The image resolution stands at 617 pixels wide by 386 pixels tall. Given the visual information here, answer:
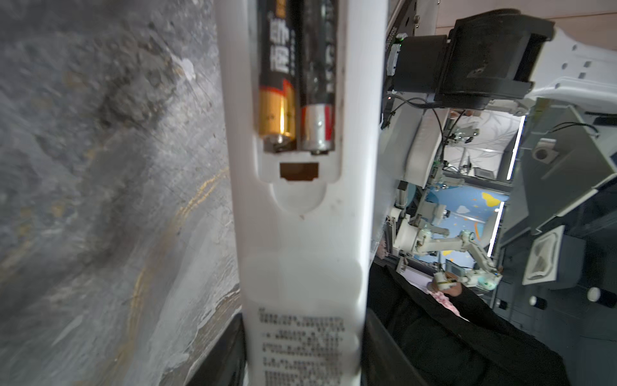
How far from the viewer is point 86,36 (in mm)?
69

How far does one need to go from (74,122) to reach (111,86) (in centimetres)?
1.7

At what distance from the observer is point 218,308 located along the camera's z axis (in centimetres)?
15.7

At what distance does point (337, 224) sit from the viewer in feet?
0.230

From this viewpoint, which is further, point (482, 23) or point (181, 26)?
point (482, 23)

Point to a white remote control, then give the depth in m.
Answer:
[300,234], 0.071 m

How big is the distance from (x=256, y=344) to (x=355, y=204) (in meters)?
0.063

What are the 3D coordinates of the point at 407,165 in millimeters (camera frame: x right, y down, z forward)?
(339, -99, 690)

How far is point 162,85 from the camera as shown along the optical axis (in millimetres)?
90

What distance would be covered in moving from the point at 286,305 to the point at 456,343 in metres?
0.857

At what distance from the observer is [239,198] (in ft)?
0.230

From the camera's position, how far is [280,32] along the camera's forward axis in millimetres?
57

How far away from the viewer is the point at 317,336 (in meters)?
0.081

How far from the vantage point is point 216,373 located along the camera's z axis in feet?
0.209

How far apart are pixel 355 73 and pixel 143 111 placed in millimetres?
83

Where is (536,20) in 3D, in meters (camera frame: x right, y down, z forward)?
(0.226, -0.161, 0.208)

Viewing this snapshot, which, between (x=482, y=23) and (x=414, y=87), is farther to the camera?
(x=414, y=87)
